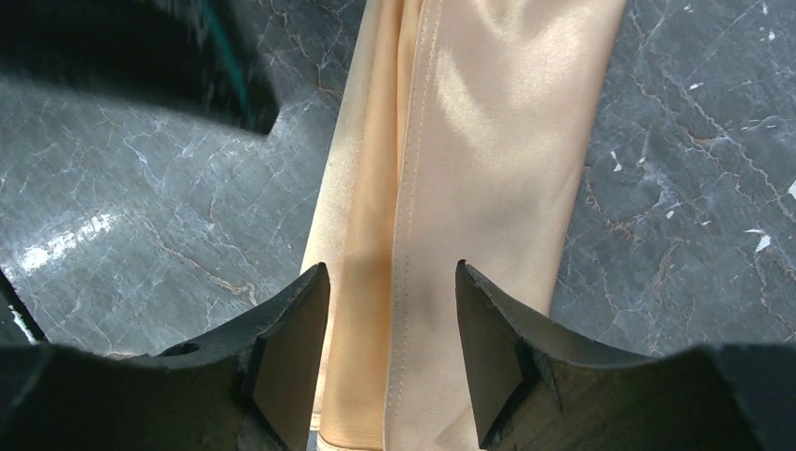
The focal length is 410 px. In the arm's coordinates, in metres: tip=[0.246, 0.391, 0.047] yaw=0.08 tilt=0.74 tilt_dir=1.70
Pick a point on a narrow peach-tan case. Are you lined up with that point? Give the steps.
Narrow peach-tan case: pixel (487, 141)
Where the gripper would land, going straight down: (393, 261)
Gap right in the picture ≈ 0.037 m
Gap up in the picture ≈ 0.048 m
Picture right, in the arm's axes = (cos(yaw), sin(yaw)) = (cos(0.08), sin(0.08)) = (0.997, 0.080)
Picture up, in the arm's axes = (-sin(yaw), cos(yaw)) = (-0.080, 0.997)
Move = gap right × picture right + gap up × picture up = 0.037 × (0.997, 0.080) + 0.048 × (-0.080, 0.997) = (0.033, 0.051) m
Target = tip + move = (0.246, 0.391) + (0.033, 0.051) = (0.279, 0.442) m
Length of the move = √(0.033² + 0.051²) = 0.061 m
Lined up (within 0.02 m)? 0.061 ≥ 0.02, so no
